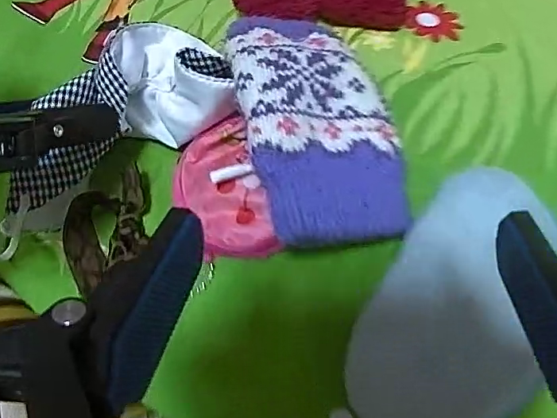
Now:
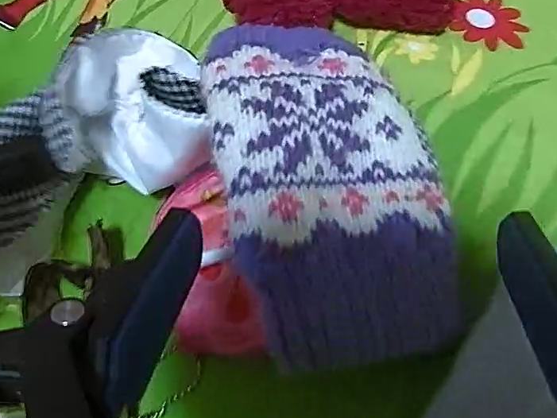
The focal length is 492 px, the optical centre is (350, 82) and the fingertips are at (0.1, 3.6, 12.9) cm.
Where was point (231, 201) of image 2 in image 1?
[250, 123]
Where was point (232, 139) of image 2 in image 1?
[251, 82]
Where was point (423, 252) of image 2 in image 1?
[381, 167]
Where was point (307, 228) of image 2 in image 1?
[302, 141]
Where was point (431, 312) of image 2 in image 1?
[386, 208]
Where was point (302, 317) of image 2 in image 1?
[297, 202]
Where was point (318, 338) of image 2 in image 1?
[309, 218]
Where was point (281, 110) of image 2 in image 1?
[284, 66]
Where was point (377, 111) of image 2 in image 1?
[348, 73]
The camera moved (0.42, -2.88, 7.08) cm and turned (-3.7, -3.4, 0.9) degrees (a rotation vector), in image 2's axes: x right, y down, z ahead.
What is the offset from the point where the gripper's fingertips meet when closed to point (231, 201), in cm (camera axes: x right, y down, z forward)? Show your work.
Same point in image 1: (250, 123)
Lens distortion: small
Without the rotation = (250, 123) rotated by (3.7, 3.4, -0.9) degrees = (281, 92)
Disparity in y = 92 - 201 = -109 px
Pixels from centre = 92 - 82 = 10 px
Depth = (focal length * move down - pixels from centre * move ahead) / disparity = (492 * (-2.88) - 10 * 7.08) / (-109) = (-1416.96 - 70.8) / (-109) = -1487.76 / (-109) = 13.6 cm
Right of the camera = (x - centre x) * depth / focal length = (231 - 350) * 13.6 / 492 = -3.3 cm
Down from the camera = (y - centre y) * depth / focal length = (201 - 82) * 13.6 / 492 = 3.3 cm
From the fingertips = (right, down, depth) - fingertips = (-3.3, 3.3, 13.6) - (0.1, 3.6, 12.9) = (-3.4, -0.3, 0.7) cm
Would the fingertips close on that exact spot? maybe
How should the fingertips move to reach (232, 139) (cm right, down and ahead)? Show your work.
Same point in image 1: (251, 82)
Lens distortion: small
Without the rotation = (251, 82) rotated by (3.7, 3.4, -0.9) degrees = (281, 52)
Disparity in y = 52 - 139 = -87 px
Pixels from centre = 52 - 82 = -30 px
Depth = (focal length * move down - pixels from centre * move ahead) / disparity = (492 * (-2.88) - (-30) * 7.08) / (-87) = (-1416.96 - (-212.4)) / (-87) = -1204.56 / (-87) = 13.8 cm
Right of the camera = (x - centre x) * depth / focal length = (232 - 350) * 13.8 / 492 = -3.3 cm
Down from the camera = (y - centre y) * depth / focal length = (139 - 82) * 13.8 / 492 = 1.6 cm
From the fingertips = (right, down, depth) - fingertips = (-3.3, 1.6, 13.8) - (0.1, 3.6, 12.9) = (-3.4, -2.0, 0.9) cm
Would the fingertips close on that exact spot? maybe
